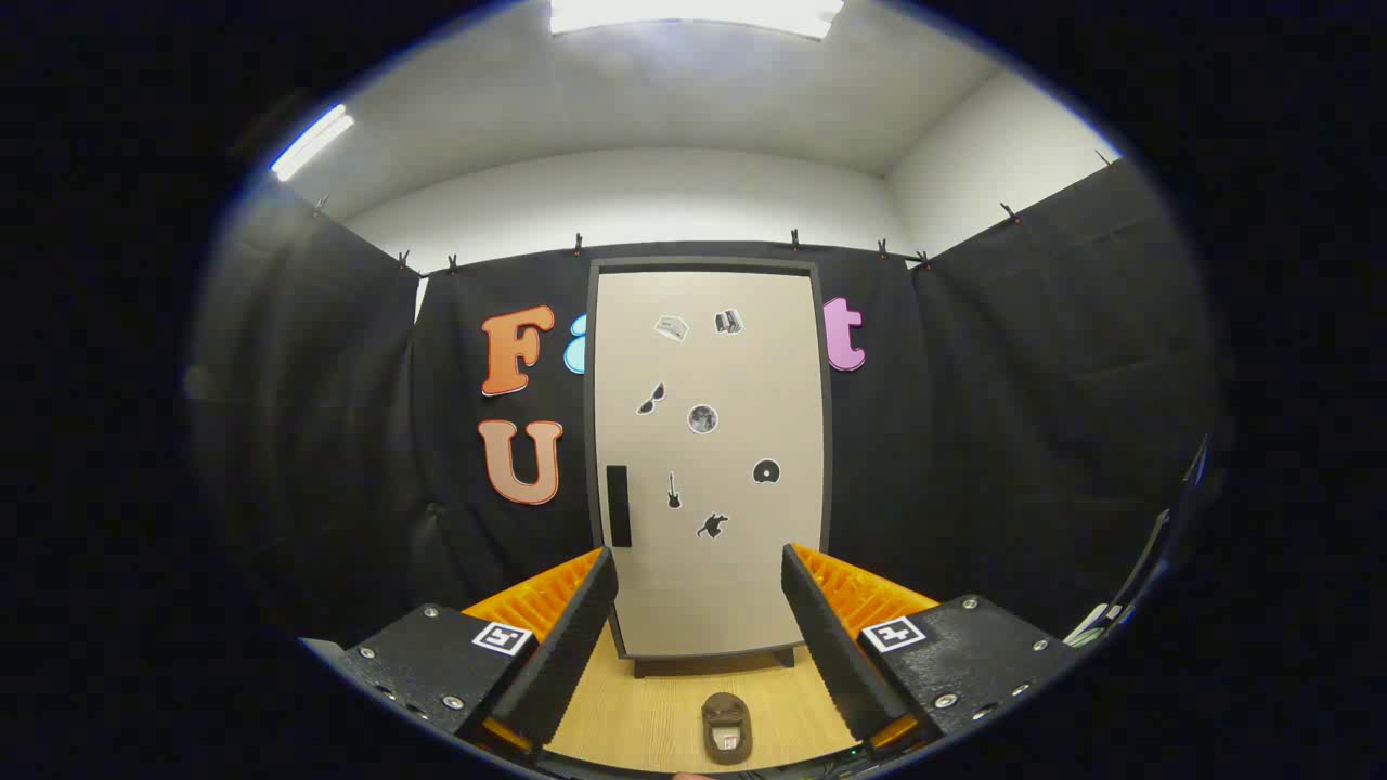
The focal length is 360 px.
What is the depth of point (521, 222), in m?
1.156
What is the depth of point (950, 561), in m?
0.813
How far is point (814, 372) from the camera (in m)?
0.404
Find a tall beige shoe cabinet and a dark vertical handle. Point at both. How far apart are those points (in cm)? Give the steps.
Tall beige shoe cabinet: pixel (710, 456), depth ~ 38.2 cm
Dark vertical handle: pixel (617, 505), depth ~ 36.5 cm
Offset across the image ~ 11.8 cm
Depth offset = 38.2 - 36.5 = 1.7 cm
Straight-line distance = sqrt(offset across the image**2 + depth offset**2) = sqrt(11.8**2 + 1.7**2) = 11.9 cm
